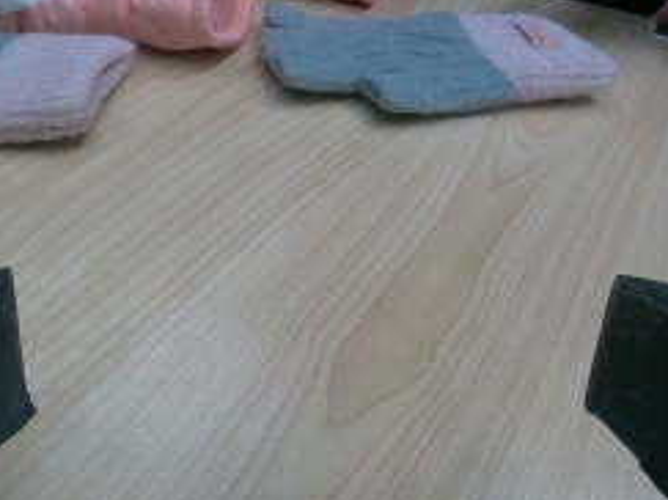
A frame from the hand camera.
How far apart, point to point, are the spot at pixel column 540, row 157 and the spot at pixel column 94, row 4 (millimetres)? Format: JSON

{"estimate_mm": 208}

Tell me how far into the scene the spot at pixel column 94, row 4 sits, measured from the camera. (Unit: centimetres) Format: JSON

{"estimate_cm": 26.9}

